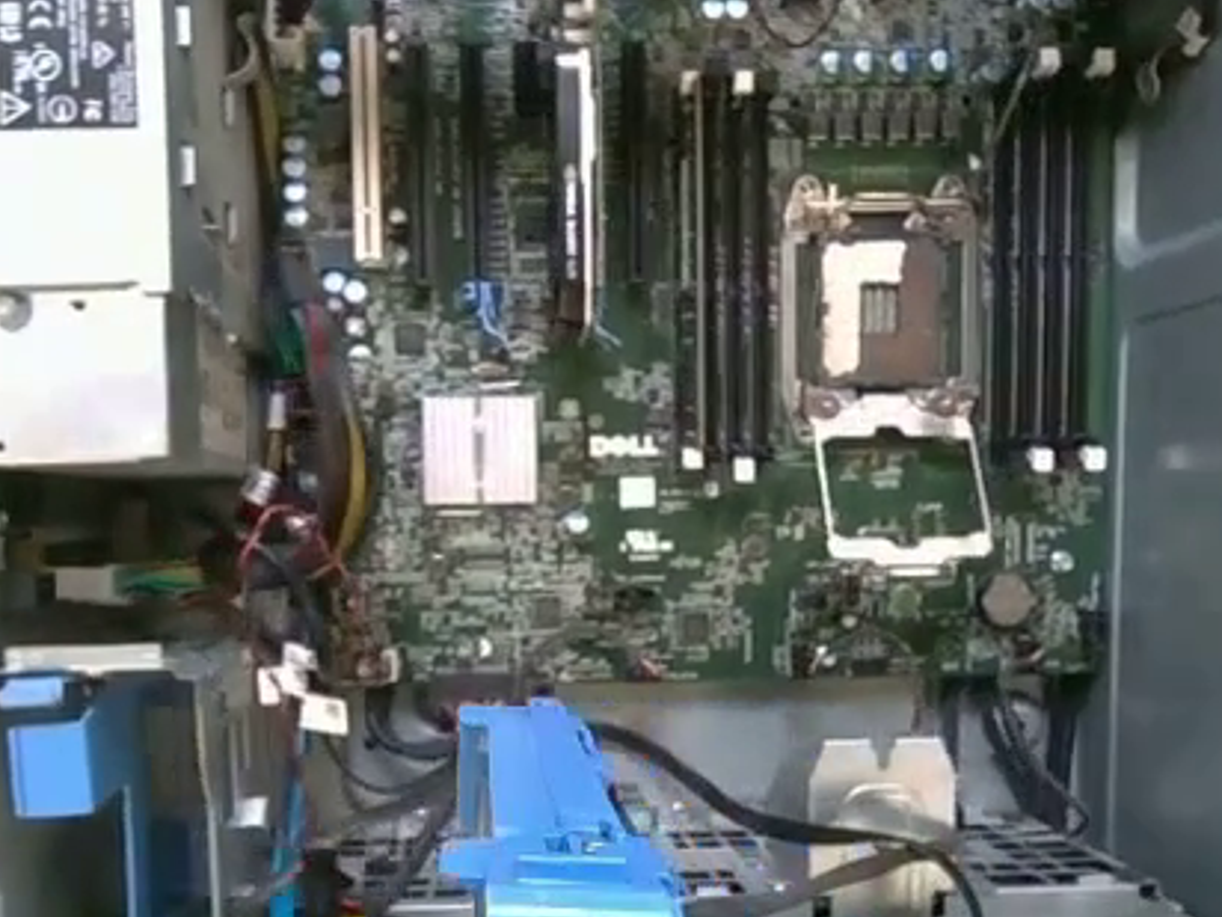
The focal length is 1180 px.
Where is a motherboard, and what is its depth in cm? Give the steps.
Position in the image: (692, 227)
Edge pixels: (308, 300), (1103, 284)
Size in the image = sqrt((1103 - 308)**2 + (300 - 284)**2) = 795 px
Actual size ~ 31.3 cm
Depth = focal length * actual size / size in the image = 1180 * 31.3 / 795 = 46.5 cm
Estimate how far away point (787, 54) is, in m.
0.45
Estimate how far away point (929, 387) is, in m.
0.46
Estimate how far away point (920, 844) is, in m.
0.39
